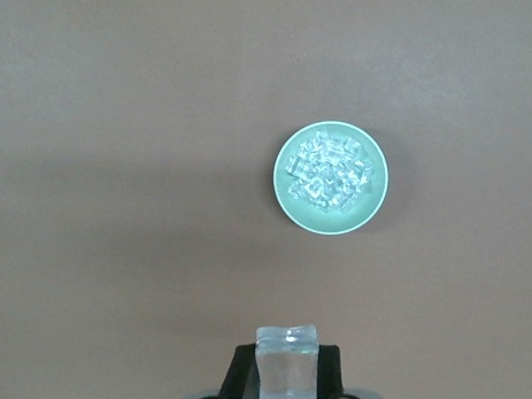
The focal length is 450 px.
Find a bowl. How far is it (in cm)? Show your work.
Location: (330, 177)
Edge pixels: (330, 121), (330, 235)
Size in the image = 235 − 121 = 114 px
Real size ≈ 13.6 cm
Distance = focal length × real size / size in the image = 450 × 13.6 / 114 = 53.7 cm
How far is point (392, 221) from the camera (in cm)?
58.4
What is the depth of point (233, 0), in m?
0.534
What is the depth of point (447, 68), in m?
0.545
